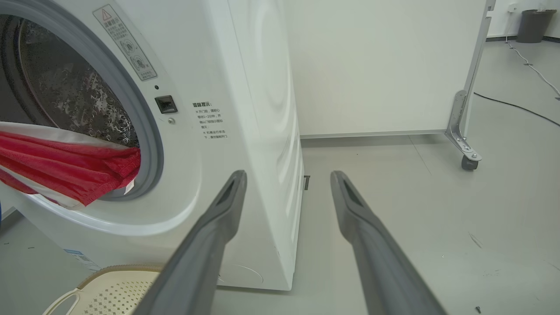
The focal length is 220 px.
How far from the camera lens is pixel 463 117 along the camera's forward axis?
2.682 feet

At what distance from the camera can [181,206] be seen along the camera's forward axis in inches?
15.43

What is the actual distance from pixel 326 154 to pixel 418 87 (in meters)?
0.438

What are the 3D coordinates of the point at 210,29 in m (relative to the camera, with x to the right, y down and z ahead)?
(-0.063, -0.137, 0.203)

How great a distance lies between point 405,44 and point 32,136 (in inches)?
38.69

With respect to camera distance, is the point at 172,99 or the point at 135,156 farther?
the point at 135,156

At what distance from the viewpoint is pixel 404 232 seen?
2.012 feet

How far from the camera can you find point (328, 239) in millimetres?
639

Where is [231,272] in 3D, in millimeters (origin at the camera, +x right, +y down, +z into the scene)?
(-103, 228, 490)

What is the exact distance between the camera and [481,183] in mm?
705

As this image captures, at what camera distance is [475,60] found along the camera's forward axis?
69.4 centimetres

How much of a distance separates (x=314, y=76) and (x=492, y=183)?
0.729m

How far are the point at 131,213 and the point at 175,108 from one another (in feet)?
0.933

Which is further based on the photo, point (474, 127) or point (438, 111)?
point (474, 127)

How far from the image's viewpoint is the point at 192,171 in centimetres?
33.5

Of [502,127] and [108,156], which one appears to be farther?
[502,127]

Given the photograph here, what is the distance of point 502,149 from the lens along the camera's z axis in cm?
81.9
